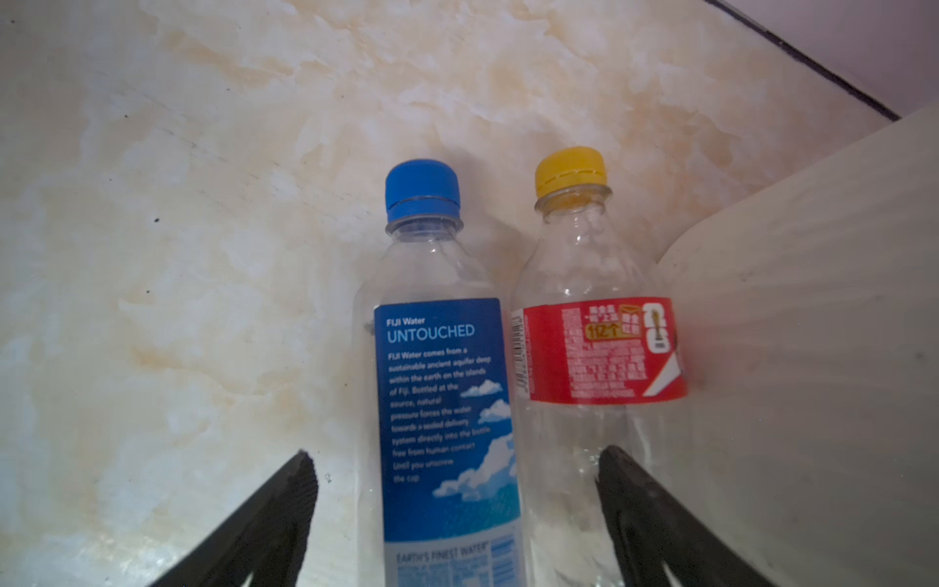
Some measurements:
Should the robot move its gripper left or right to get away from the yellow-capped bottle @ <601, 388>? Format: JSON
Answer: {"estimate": "left"}
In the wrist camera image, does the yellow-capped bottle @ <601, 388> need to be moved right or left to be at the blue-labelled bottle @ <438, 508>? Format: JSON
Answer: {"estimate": "left"}
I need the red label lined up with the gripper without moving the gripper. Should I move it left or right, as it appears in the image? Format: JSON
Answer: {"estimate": "left"}
